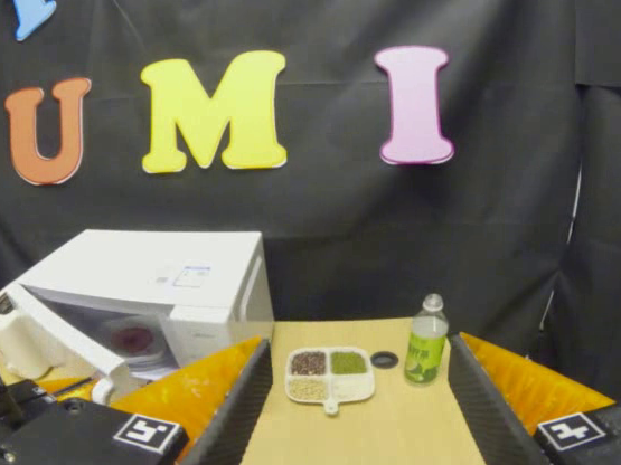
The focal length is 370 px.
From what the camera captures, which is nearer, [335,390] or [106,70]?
[335,390]

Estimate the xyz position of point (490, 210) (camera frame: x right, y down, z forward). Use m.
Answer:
(0.434, -0.055, 0.790)

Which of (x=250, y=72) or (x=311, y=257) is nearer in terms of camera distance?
(x=250, y=72)

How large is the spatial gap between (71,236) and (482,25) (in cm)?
119.7

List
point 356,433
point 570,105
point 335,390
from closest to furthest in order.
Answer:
1. point 356,433
2. point 335,390
3. point 570,105

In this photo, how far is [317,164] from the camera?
0.781m

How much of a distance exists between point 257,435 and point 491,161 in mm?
798

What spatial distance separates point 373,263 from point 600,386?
780 mm

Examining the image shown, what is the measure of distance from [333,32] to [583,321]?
105.9 centimetres

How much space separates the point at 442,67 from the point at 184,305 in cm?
72.6

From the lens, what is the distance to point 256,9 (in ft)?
2.140

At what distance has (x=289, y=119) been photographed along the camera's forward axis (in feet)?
2.460

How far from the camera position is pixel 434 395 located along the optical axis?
21.41 inches

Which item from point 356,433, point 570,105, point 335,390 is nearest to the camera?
point 356,433

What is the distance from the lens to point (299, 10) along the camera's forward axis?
652 mm

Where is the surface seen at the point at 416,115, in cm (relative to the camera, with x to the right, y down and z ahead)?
(22.8, -28.7, 71.7)

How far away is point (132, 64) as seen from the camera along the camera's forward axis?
2.268 ft

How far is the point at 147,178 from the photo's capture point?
31.46 inches

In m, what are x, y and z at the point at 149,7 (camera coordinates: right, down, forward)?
(-0.411, -0.596, 0.634)

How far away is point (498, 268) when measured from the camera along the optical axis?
2.794ft

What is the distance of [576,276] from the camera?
777mm

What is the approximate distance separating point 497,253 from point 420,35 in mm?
637

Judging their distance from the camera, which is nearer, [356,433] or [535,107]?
[356,433]
